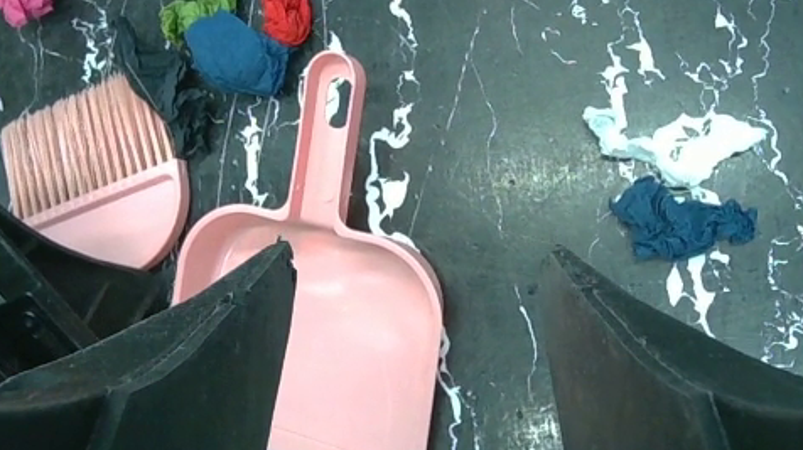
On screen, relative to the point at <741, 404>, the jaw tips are higher.
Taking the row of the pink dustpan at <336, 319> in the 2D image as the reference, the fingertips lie above it.
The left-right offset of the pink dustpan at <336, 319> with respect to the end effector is 0.041m to the left.
